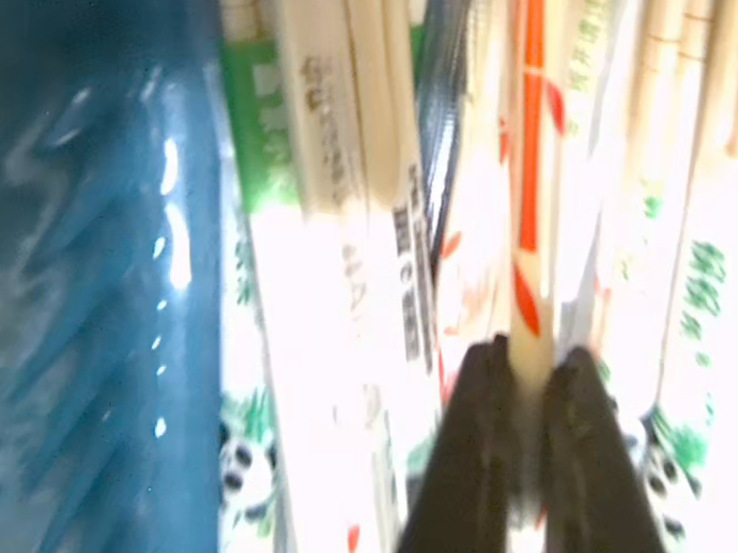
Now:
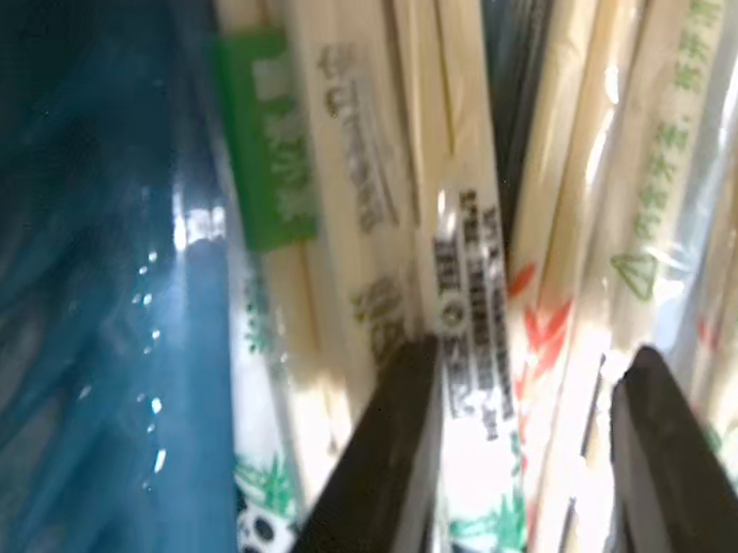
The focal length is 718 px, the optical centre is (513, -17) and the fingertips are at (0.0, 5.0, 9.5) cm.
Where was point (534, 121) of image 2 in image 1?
[462, 114]
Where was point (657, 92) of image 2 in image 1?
[556, 92]
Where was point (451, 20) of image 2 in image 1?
[395, 36]
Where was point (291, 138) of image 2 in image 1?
[279, 125]
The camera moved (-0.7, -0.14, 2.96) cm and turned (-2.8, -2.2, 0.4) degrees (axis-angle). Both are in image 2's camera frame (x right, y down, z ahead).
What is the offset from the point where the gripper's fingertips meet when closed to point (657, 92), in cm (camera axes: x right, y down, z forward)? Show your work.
Same point in image 1: (556, 92)
Lens distortion: small
With the camera's turn undone = (556, 92) rotated by (2.8, 2.2, -0.4) degrees = (584, 56)
Disparity in x = 584 - 657 = -73 px
Pixels from centre = 584 - 513 = 71 px
Depth = (focal length × move right - pixels from centre × move ahead) / disparity = (718 × (-0.7) - 71 × 2.96) / (-73) = (-502.6 - 210.16) / (-73) = -712.76 / (-73) = 9.8 cm
Right of the camera = (x - centre x) × depth / focal length = (657 - 513) × 9.8 / 718 = 2.0 cm
Down from the camera = (y - centre y) × depth / focal length = (92 - (-17)) × 9.8 / 718 = 1.5 cm
Offset = (right, down, depth) - fingertips = (2.0, 1.5, 9.8) - (0.0, 5.0, 9.5) = (2.0, -3.5, 0.3) cm
Is that point where the fingertips would close? no
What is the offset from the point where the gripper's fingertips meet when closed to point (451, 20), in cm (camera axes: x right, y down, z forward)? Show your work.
Same point in image 1: (395, 36)
Lens distortion: small
With the camera's turn undone = (395, 36) rotated by (2.8, 2.2, -0.4) degrees = (424, 1)
Disparity in x = 424 - 451 = -27 px
Pixels from centre = 424 - 513 = -89 px
Depth = (focal length × move right - pixels from centre × move ahead) / disparity = (718 × (-0.7) - (-89) × 2.96) / (-27) = (-502.6 - (-263.44)) / (-27) = -239.16 / (-27) = 8.9 cm
Right of the camera = (x - centre x) × depth / focal length = (451 - 513) × 8.9 / 718 = -0.8 cm
Down from the camera = (y - centre y) × depth / focal length = (20 - (-17)) × 8.9 / 718 = 0.5 cm
Offset = (right, down, depth) - fingertips = (-0.8, 0.5, 8.9) - (0.0, 5.0, 9.5) = (-0.8, -4.5, -0.6) cm
Is that point where the fingertips would close? no
